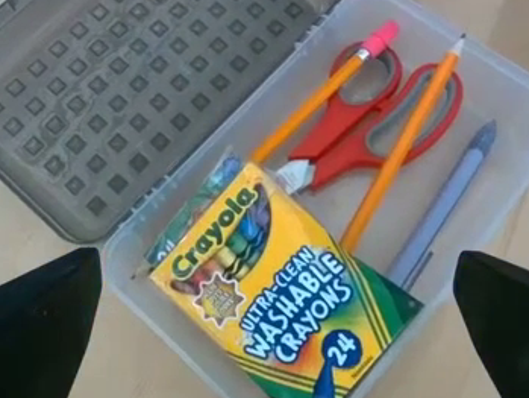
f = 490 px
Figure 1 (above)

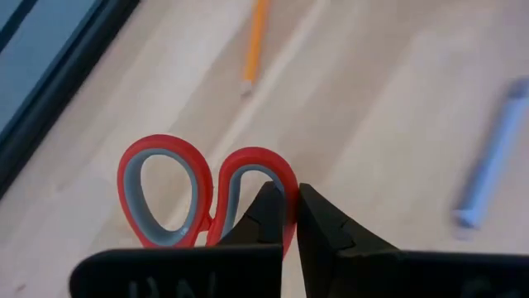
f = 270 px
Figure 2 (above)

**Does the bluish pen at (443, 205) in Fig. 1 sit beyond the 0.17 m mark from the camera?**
Yes.

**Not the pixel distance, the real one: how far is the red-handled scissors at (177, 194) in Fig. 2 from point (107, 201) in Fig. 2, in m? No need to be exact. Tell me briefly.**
Best guess: 0.07 m.

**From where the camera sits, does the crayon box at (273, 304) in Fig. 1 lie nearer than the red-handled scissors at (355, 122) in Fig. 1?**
Yes.

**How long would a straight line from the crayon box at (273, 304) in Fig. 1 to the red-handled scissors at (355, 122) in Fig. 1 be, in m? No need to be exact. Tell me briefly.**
~0.12 m

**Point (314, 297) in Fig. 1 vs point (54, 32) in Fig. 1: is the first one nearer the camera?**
Yes.

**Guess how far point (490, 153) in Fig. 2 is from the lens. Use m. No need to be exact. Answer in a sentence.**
I'd estimate 0.21 m.

